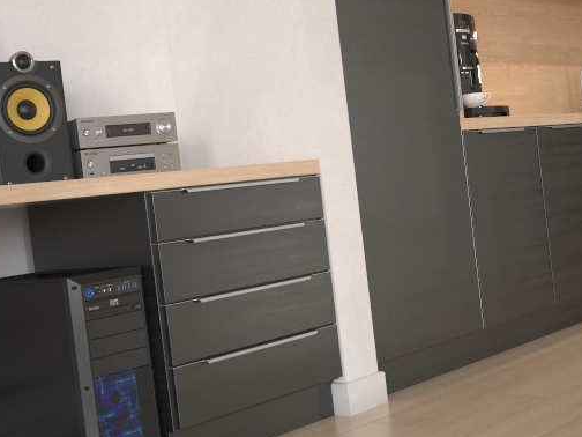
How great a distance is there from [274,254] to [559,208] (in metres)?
1.60

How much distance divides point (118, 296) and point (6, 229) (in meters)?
0.60

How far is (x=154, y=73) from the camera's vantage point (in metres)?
3.31

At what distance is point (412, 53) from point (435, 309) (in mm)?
837

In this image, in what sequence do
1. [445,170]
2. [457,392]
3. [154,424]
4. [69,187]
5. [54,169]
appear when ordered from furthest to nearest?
1. [445,170]
2. [457,392]
3. [54,169]
4. [154,424]
5. [69,187]

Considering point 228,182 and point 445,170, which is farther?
point 445,170

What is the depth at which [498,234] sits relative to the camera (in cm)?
363

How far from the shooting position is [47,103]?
2698 millimetres

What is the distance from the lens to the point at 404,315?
3.20m

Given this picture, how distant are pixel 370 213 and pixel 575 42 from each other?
9.11 feet

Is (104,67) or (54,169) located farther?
(104,67)

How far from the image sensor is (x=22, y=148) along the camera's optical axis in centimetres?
266

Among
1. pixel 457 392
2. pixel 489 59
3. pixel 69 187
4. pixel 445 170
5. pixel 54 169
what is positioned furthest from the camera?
pixel 489 59

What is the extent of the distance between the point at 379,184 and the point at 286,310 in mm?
564

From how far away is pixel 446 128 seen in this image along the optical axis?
3.44 meters

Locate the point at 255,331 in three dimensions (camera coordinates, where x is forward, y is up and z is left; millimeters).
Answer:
(2736, -300, 93)

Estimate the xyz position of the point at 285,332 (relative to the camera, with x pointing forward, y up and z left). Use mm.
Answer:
(2819, -313, 13)

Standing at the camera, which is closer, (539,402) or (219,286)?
(219,286)

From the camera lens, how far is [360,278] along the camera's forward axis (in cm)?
306

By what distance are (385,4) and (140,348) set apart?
55.4 inches

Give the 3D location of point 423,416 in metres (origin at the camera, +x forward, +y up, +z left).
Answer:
(2.84, -0.55, -0.37)

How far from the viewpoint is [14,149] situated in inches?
104

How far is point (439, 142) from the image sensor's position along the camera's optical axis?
3.40 m
